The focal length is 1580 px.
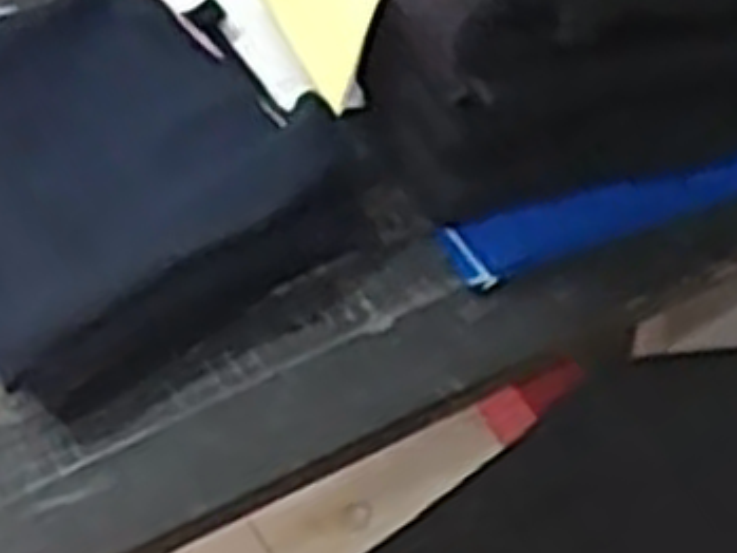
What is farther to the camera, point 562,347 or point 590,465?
point 562,347

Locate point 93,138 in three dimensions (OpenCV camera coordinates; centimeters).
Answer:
(-12.9, -6.5, 74.1)

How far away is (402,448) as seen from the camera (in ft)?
2.302

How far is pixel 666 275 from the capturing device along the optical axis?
2.417 feet

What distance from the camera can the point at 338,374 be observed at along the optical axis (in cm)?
70.9

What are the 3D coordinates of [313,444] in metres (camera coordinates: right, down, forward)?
(-0.024, 0.072, 0.681)

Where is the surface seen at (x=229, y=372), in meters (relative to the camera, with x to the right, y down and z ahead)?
(-0.063, 0.043, 0.712)

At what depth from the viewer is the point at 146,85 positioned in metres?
0.758

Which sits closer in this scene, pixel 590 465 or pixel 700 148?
pixel 590 465

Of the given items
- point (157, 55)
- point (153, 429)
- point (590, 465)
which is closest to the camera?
point (590, 465)

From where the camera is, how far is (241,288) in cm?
71.7

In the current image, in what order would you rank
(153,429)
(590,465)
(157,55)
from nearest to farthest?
1. (590,465)
2. (153,429)
3. (157,55)

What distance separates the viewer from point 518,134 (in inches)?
26.41

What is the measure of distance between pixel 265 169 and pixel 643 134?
17.5cm

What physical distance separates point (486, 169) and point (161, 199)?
6.05 inches

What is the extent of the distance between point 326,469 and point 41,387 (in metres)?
0.130

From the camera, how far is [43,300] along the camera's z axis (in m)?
0.703

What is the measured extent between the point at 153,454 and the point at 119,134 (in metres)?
0.159

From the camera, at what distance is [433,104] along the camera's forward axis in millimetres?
675

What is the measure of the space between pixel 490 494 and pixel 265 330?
0.151 metres

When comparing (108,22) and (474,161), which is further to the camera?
(108,22)

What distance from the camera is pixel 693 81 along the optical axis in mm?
669

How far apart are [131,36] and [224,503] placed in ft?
0.791
